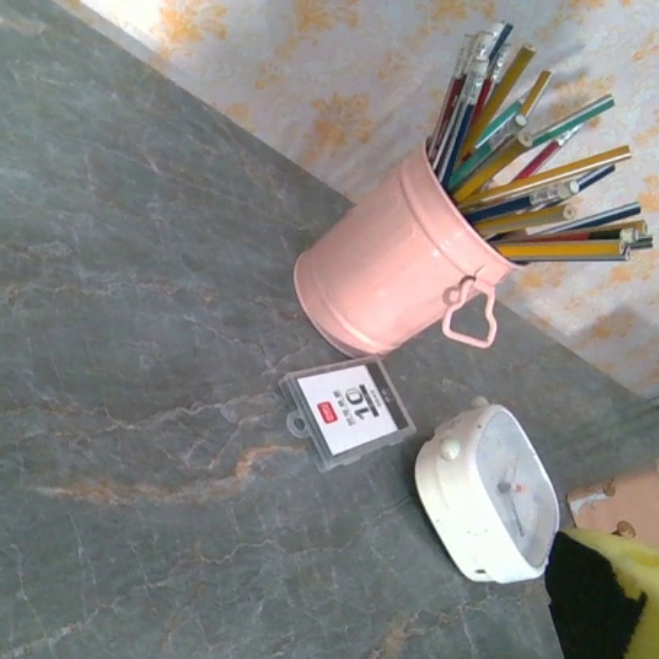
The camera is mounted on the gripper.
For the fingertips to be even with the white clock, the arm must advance 0.171 m.
